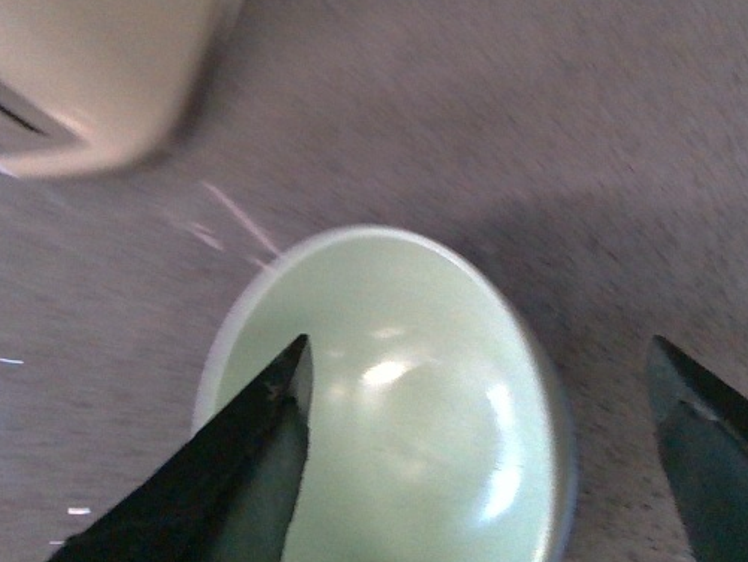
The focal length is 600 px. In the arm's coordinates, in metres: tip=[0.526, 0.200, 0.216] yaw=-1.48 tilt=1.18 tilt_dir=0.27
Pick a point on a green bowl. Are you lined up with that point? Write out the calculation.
Green bowl: pixel (442, 468)
Going straight down, the gripper lands at: (599, 513)
Gap right in the picture ≈ -0.062 m
Gap up in the picture ≈ 0.020 m
Picture right, in the arm's axes = (cos(yaw), sin(yaw)) = (cos(-1.48), sin(-1.48)) = (0.091, -0.996)
Picture up, in the arm's axes = (-sin(yaw), cos(yaw)) = (0.996, 0.091)
Move = gap right * picture right + gap up * picture up = -0.062 * (0.091, -0.996) + 0.020 * (0.996, 0.091) = (0.014, 0.064) m
Target = tip + move = (0.526, 0.200) + (0.014, 0.064) = (0.540, 0.264) m
Length of the move = sqrt(0.014^2 + 0.064^2) = 0.066 m
Lined up (within 0.02 m)? 0.066 >= 0.02, so no
